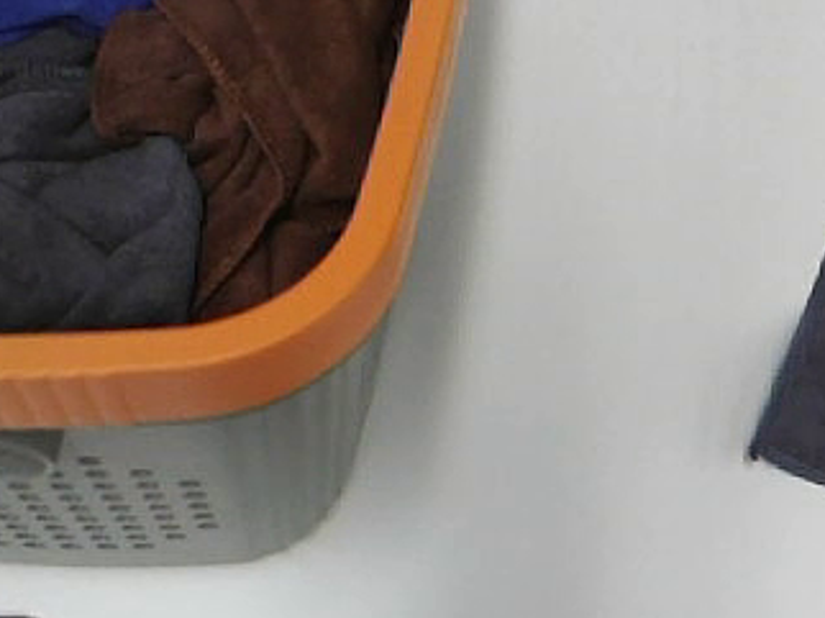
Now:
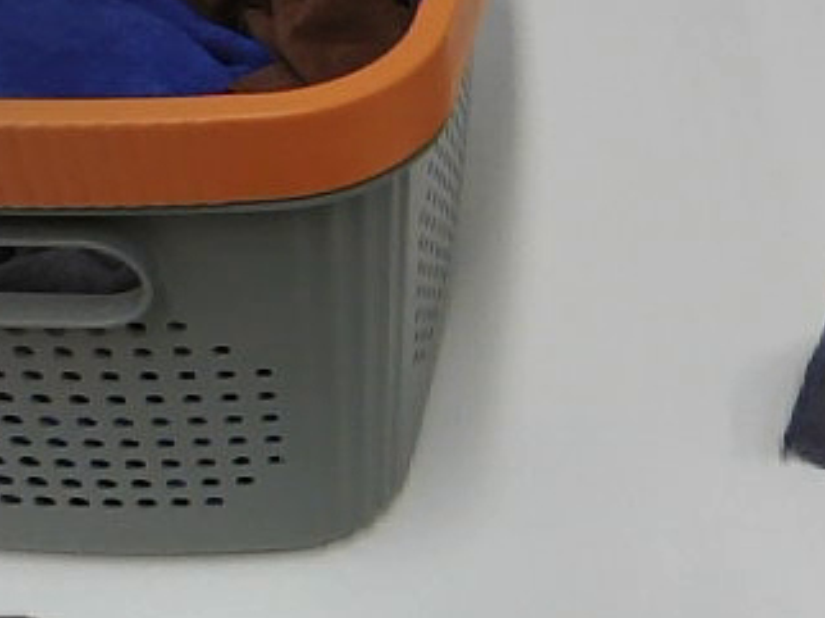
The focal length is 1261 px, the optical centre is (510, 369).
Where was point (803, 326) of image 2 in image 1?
[788, 289]
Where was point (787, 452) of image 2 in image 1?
[753, 456]
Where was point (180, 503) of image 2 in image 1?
[105, 547]
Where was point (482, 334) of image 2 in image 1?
[441, 291]
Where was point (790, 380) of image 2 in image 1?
[765, 363]
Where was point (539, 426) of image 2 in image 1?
[495, 413]
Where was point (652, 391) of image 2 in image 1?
[618, 372]
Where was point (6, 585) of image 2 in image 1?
out of view
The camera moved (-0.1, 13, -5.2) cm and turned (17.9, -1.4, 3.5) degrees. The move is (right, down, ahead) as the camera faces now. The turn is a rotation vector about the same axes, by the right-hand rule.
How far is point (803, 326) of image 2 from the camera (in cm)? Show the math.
Same point in image 1: (788, 289)
Lens distortion: small
With the camera's turn undone = (788, 289) rotated by (-17.9, 1.4, -3.5) degrees = (836, 671)
Parallax in y = 671 - 326 = 345 px
Pixels from centre = 671 - 369 = 302 px
Depth = (focal length * move down - pixels from centre * move ahead) / parallax = (1261 * 13 - 302 * (-5.2)) / 345 = (16393 - (-1570.4)) / 345 = 17963.4 / 345 = 52.1 cm
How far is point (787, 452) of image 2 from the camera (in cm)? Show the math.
Same point in image 1: (753, 456)
Lens distortion: small
With the camera's turn undone = (753, 456) rotated by (-17.9, 1.4, -3.5) degrees = (822, 858)
Parallax in y = 858 - 452 = 406 px
Pixels from centre = 858 - 369 = 489 px
Depth = (focal length * move down - pixels from centre * move ahead) / parallax = (1261 * 13 - 489 * (-5.2)) / 406 = (16393 - (-2542.8)) / 406 = 18935.8 / 406 = 46.6 cm
